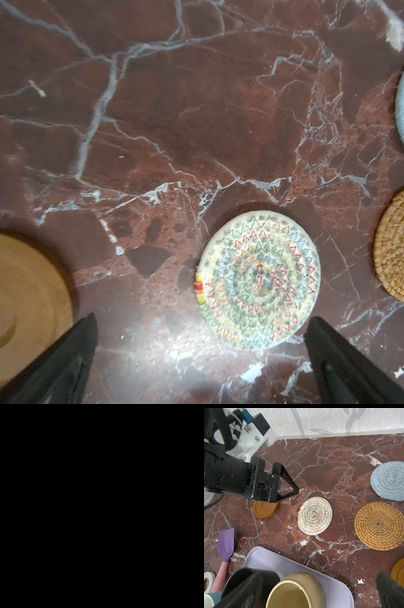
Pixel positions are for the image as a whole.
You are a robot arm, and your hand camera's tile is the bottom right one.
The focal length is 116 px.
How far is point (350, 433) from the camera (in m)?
0.425
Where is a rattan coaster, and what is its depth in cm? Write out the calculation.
Pixel: (380, 526)
Edge pixels: (370, 547), (391, 505)
Size in pixels = √((391 − 370)² + (547 − 505)²) = 47 px
Actual size ≈ 10.5 cm
Depth = focal length × actual size ÷ size in pixels = 116 × 10.5 ÷ 47 = 25.9 cm
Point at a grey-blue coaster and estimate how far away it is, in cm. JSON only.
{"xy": [396, 480], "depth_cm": 28.6}
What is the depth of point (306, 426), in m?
0.484
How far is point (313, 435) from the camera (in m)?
0.493
